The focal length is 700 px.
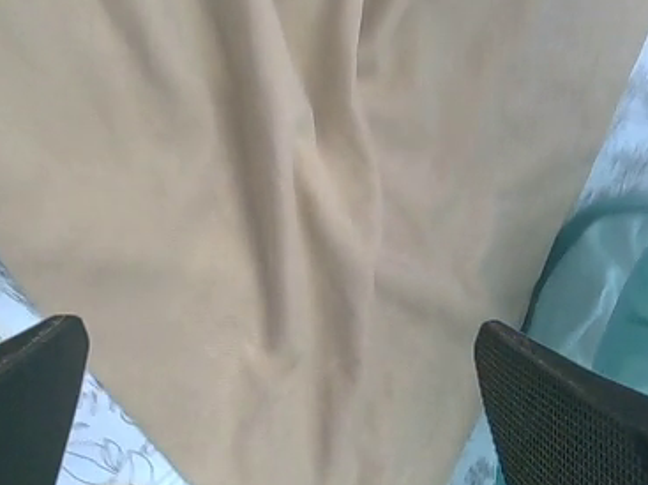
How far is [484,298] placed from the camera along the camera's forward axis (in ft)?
1.098

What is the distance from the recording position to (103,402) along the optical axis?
0.231 meters

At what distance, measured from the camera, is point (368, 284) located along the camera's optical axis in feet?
0.950

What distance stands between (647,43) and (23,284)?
0.327 m

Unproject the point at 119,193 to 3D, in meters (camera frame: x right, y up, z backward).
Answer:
(-0.066, 0.016, -0.220)

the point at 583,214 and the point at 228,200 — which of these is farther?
the point at 583,214

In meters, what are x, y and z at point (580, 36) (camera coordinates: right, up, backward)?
(0.121, 0.098, -0.337)

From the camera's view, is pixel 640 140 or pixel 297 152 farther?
pixel 640 140

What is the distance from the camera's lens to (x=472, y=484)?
0.359 m

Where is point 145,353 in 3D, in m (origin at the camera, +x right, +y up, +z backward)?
(-0.062, -0.039, -0.236)

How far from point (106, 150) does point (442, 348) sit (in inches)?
7.19

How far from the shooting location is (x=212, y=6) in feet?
0.742

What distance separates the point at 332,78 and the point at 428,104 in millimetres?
50

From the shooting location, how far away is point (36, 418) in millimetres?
120

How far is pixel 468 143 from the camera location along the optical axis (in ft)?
1.009

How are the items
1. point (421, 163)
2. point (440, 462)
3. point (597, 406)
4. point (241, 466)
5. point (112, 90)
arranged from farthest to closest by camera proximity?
point (440, 462) > point (421, 163) > point (241, 466) > point (112, 90) > point (597, 406)

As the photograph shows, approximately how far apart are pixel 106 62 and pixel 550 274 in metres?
0.241

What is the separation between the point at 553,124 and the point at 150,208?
0.673 ft

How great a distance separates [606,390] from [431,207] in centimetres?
20.2

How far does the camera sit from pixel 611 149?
37.0 cm

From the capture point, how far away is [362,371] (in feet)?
0.979

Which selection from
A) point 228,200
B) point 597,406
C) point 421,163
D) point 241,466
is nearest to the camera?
point 597,406

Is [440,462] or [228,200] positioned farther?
[440,462]
